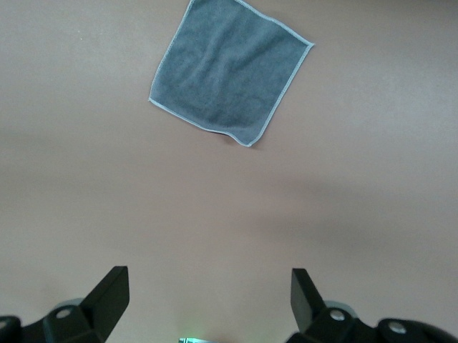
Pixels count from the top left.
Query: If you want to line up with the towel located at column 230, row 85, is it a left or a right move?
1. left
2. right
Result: 2
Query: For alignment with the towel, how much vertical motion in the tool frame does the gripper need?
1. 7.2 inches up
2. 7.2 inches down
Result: 1
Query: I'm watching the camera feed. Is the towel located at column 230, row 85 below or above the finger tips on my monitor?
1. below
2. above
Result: 2
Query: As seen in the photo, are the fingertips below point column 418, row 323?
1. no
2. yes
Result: 1
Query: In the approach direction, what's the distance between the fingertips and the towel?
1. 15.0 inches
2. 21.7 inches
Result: 1
